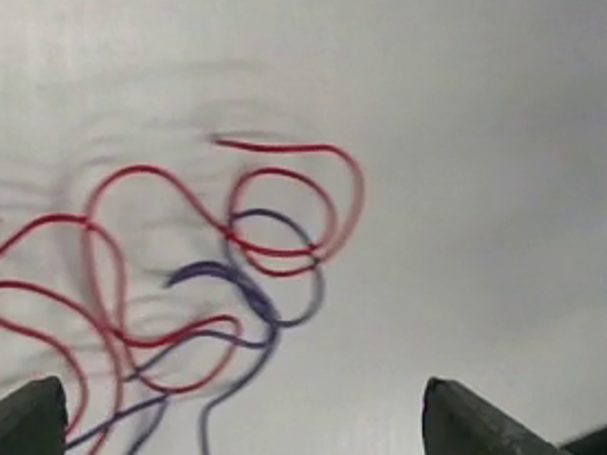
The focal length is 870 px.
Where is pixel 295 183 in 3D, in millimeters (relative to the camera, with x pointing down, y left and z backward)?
(-13, 3, -268)

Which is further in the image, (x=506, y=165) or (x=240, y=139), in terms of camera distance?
(x=506, y=165)

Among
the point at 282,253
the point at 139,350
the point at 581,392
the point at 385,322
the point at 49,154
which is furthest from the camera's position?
the point at 581,392

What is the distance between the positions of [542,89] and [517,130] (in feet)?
0.059

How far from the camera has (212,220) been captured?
0.827 feet

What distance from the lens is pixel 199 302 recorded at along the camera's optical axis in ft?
0.837

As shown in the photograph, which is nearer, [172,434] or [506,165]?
[172,434]

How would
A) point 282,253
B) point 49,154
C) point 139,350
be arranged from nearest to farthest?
point 49,154 → point 139,350 → point 282,253

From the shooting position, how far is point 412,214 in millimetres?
301

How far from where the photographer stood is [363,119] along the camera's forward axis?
278mm

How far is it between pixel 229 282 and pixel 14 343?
0.222ft

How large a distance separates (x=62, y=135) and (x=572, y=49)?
0.660ft

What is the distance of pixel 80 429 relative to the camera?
24.0cm

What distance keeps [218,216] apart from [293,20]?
0.197 ft

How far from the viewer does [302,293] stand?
27.9cm

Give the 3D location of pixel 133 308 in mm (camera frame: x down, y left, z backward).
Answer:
(23, 48, -242)

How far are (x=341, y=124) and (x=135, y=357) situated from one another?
0.096m

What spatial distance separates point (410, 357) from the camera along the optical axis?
1.041 feet

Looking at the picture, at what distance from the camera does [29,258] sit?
220mm

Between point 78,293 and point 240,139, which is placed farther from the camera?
point 240,139

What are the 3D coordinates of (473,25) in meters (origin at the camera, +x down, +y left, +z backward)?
(-0.067, -0.057, -0.298)

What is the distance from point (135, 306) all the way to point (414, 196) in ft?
0.354

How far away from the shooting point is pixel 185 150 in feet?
0.793
